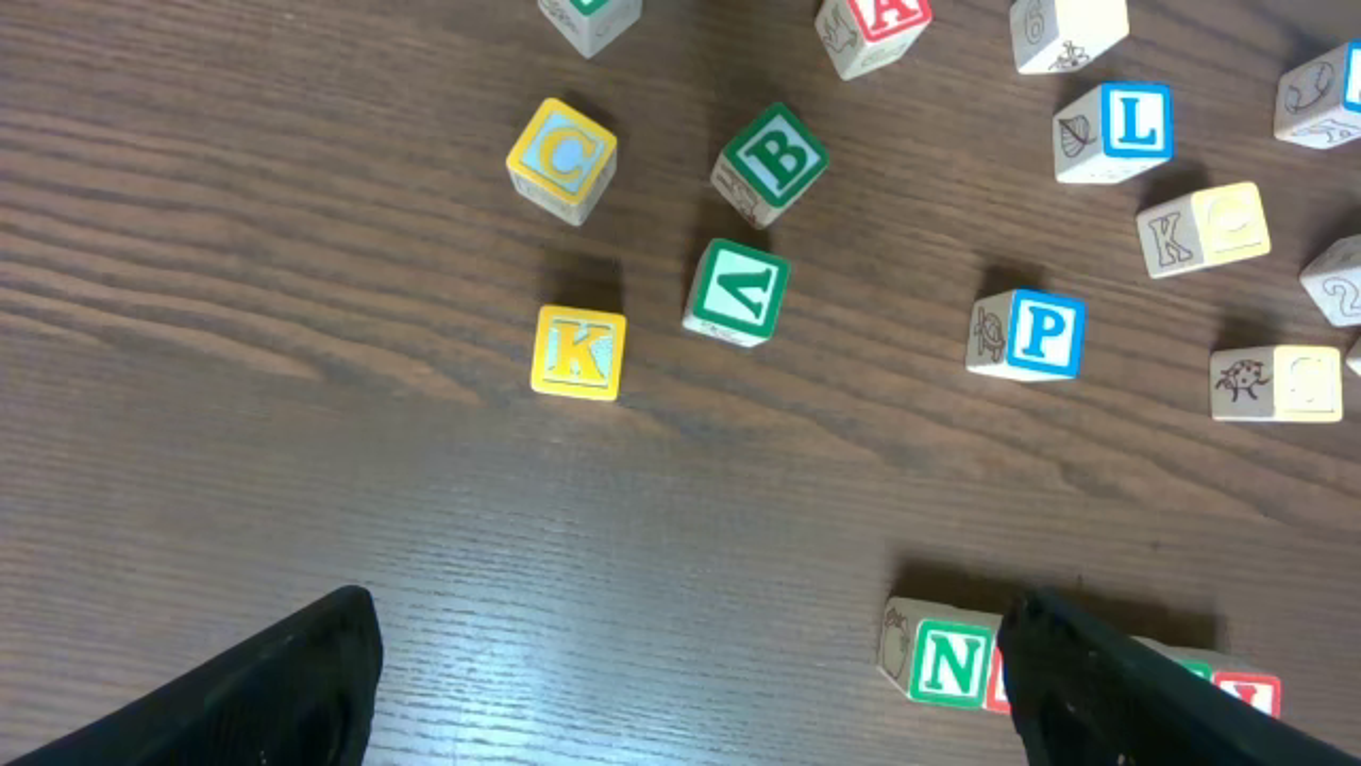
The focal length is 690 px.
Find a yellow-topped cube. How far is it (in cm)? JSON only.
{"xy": [579, 339], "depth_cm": 24.0}
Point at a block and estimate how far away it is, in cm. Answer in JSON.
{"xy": [564, 156], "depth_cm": 24.3}
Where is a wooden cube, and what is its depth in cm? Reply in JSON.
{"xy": [1113, 128], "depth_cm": 26.7}
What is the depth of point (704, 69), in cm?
28.0
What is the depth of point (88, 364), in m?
0.249
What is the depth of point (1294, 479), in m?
0.304
